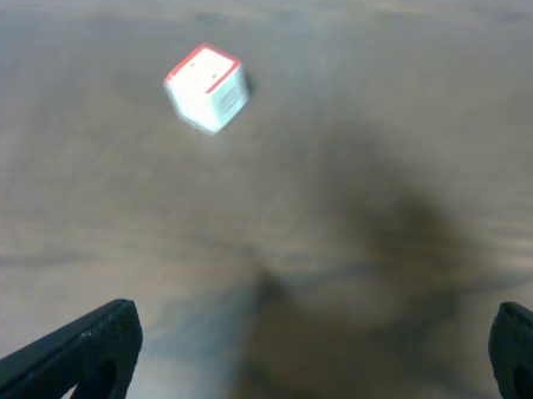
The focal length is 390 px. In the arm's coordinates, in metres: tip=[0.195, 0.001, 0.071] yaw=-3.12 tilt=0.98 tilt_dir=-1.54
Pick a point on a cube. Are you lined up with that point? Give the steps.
Cube: pixel (205, 84)
Spot straight below the gripper: (311, 358)
Gap right in the image: about -0.058 m
Gap up in the image: about 0.132 m
Image right, in the arm's axes = (cos(yaw), sin(yaw)) = (cos(-3.12), sin(-3.12)) = (-1.000, -0.022)
Image up, in the arm's axes = (-sin(yaw), cos(yaw)) = (0.022, -1.000)
Move = gap right * image right + gap up * image up = -0.058 * (-1.000, -0.022) + 0.132 * (0.022, -1.000) = (0.061, -0.131) m
Target = tip + move = (0.195, 0.001) + (0.061, -0.131) = (0.256, -0.130) m
Length of the move = sqrt(0.061^2 + (-0.131)^2) = 0.145 m
Lined up (within 0.02 m)? 0.145 >= 0.02, so no
